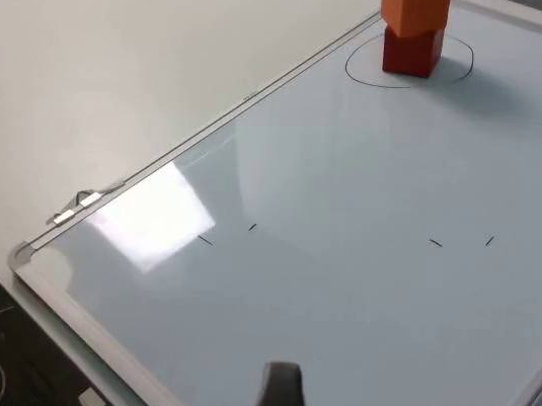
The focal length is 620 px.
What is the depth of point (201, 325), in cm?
46.4
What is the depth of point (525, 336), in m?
0.436
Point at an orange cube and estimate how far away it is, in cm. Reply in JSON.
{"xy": [417, 6], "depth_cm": 58.9}
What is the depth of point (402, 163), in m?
0.565
